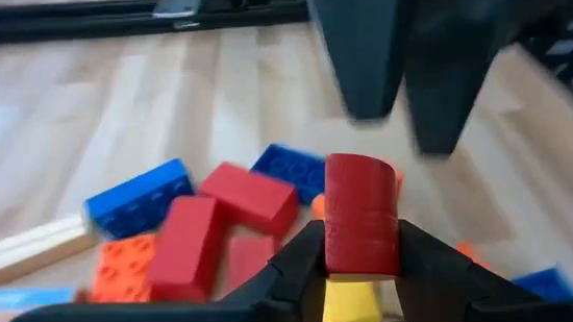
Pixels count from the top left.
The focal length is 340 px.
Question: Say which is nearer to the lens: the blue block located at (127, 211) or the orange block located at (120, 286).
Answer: The orange block is closer to the camera.

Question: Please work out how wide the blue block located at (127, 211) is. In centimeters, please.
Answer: It's about 3.7 centimeters across.

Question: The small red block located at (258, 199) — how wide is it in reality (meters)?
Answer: That'd be about 0.036 meters.

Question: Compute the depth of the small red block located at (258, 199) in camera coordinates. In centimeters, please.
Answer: Looks like 22.2 centimeters.

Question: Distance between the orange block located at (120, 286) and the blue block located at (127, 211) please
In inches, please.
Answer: 2.0 inches

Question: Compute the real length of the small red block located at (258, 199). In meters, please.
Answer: close to 0.066 meters

